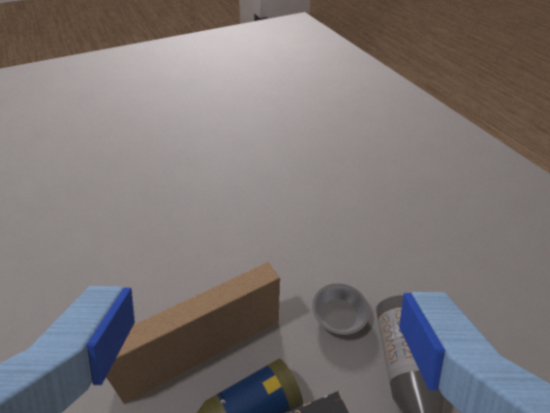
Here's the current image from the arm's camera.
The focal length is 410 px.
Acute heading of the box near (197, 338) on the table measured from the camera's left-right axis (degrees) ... 31°
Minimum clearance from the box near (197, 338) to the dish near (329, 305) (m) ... 0.04 meters
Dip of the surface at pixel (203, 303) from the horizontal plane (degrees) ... 0°
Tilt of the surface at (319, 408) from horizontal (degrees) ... 0°
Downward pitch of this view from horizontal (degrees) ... 46°
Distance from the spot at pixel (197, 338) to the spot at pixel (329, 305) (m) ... 0.17 meters
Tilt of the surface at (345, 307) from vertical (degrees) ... 89°
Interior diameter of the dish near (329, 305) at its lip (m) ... 0.06 meters
